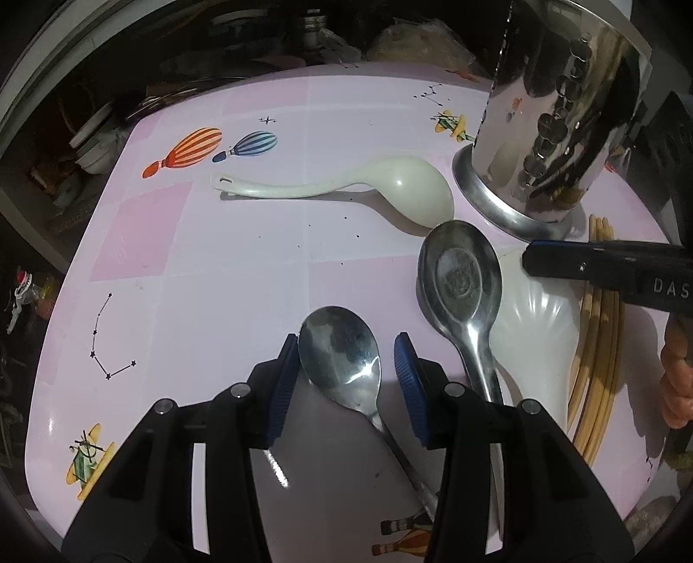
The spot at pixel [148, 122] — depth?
24.5cm.
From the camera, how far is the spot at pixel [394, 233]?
The spot at pixel [394, 233] sits about 16.5cm away.
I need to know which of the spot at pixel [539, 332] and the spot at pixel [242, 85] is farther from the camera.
The spot at pixel [242, 85], by depth.
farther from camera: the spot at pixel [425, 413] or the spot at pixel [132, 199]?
That would be the spot at pixel [132, 199].
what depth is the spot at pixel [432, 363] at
Looks like 9.2cm.
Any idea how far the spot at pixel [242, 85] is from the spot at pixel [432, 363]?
approx 38.3cm
